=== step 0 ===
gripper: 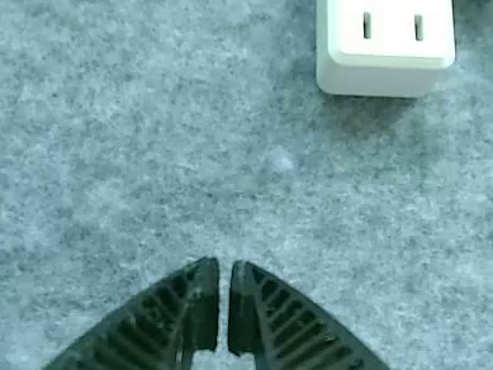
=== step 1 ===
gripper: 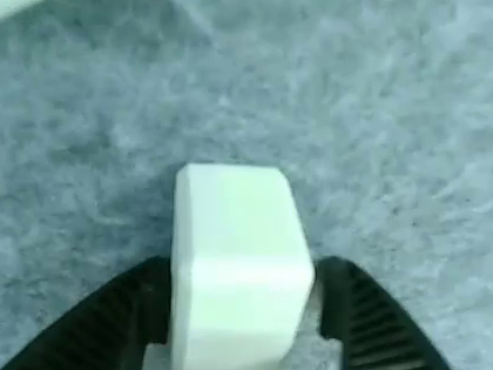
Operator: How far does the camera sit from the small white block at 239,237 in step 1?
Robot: It's roughly 9.0 centimetres from the lens.
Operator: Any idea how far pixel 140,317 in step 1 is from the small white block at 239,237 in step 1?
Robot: Approximately 2.8 centimetres.
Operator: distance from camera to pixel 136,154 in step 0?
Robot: Close to 16.2 centimetres.
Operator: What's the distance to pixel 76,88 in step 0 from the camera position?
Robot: It's about 16.4 centimetres away.
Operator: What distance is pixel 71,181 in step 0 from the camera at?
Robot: That's 16.0 centimetres.
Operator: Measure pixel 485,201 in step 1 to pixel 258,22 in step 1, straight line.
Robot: Around 6.2 centimetres.
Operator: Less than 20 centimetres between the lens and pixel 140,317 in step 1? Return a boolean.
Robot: true
